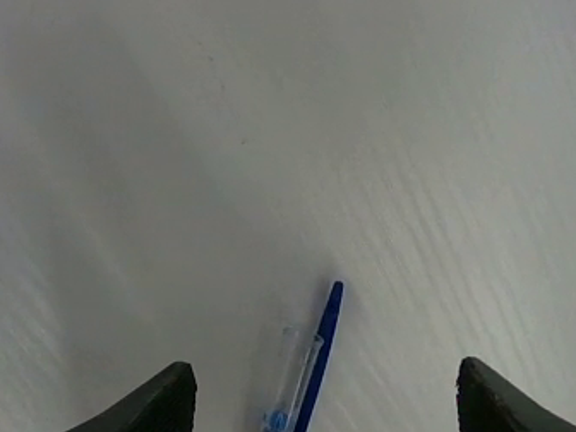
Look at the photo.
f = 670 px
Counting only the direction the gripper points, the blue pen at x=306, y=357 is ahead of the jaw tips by 0.019 metres.
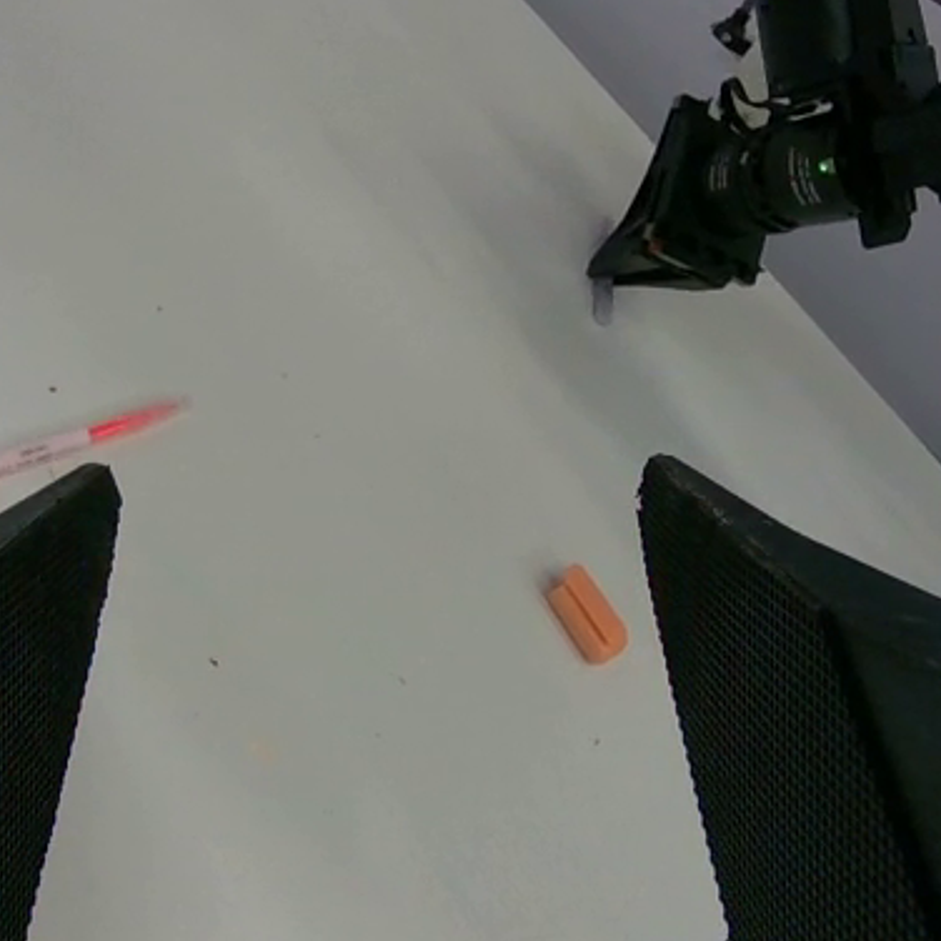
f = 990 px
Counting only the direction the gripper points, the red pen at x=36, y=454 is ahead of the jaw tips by 0.146 metres.
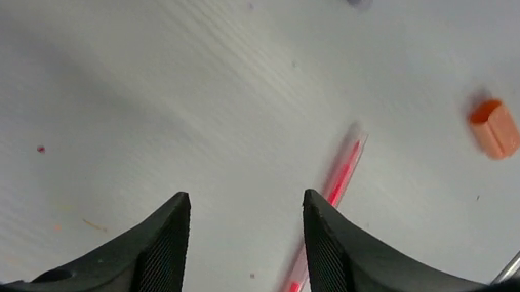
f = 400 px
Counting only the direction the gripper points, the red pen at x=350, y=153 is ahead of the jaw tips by 0.067 metres.
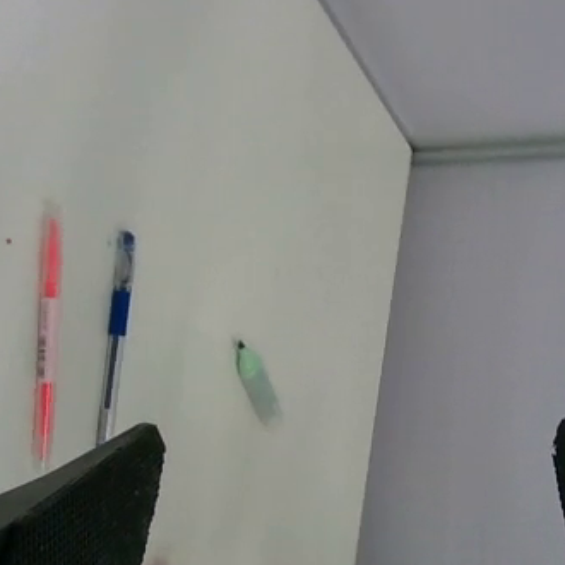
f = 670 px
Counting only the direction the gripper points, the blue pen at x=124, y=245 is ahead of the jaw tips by 0.247 metres.
